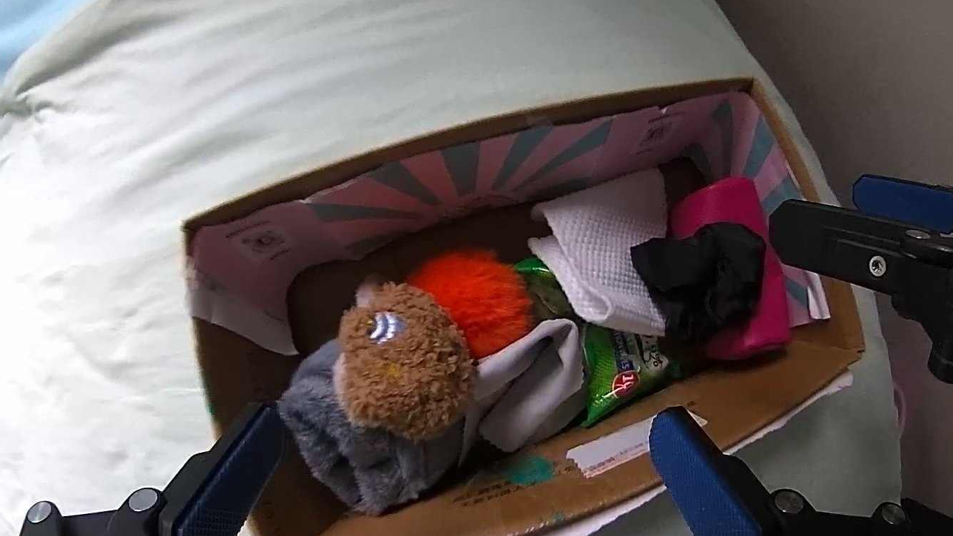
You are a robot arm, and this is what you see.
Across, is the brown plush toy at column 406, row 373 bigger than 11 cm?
no
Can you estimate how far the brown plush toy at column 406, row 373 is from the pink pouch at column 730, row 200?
19.4 cm
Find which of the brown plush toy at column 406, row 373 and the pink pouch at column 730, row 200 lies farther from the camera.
the pink pouch
